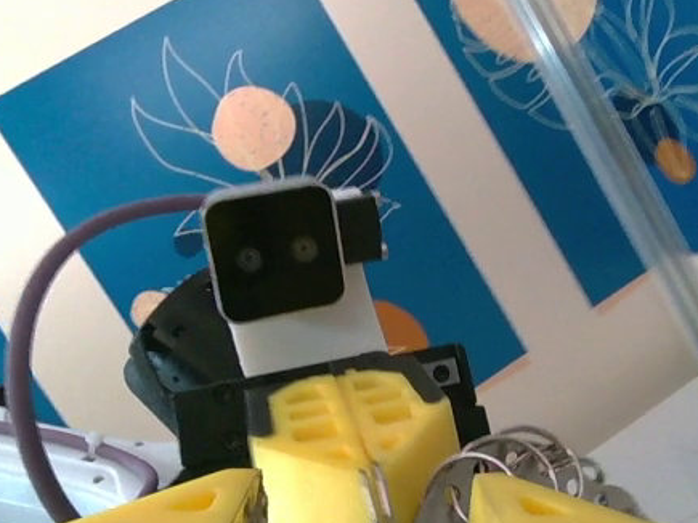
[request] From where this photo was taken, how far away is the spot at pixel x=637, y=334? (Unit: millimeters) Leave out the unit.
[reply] 857
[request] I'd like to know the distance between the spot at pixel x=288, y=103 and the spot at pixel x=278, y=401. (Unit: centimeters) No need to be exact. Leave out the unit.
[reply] 66
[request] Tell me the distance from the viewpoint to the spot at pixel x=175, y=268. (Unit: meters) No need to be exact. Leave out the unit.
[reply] 0.77
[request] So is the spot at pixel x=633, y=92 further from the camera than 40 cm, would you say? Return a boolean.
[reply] true
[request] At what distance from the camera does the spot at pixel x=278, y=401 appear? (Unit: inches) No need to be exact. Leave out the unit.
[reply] 7
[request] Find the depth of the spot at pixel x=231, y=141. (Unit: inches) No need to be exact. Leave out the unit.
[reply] 31
